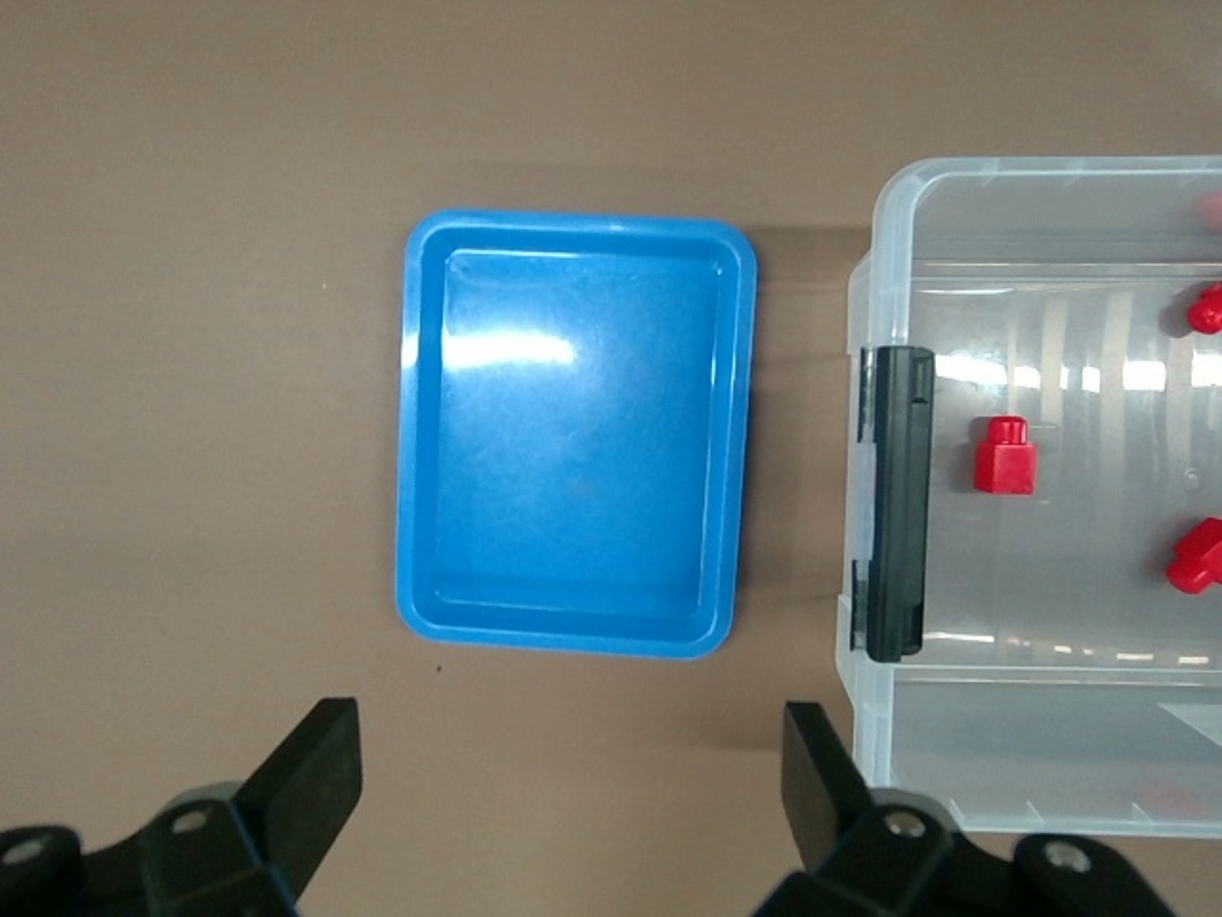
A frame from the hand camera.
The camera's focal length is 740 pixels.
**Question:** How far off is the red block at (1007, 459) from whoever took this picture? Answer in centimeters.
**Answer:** Somewhere near 53.8 centimeters.

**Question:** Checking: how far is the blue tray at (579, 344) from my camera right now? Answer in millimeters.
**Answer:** Depth: 583 millimeters.

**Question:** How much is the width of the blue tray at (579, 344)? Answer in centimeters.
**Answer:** About 26.3 centimeters, judging by the image.

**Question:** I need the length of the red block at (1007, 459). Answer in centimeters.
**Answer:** My estimate is 5.7 centimeters.

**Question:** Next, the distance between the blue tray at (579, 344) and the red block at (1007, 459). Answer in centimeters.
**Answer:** Approximately 33.1 centimeters.

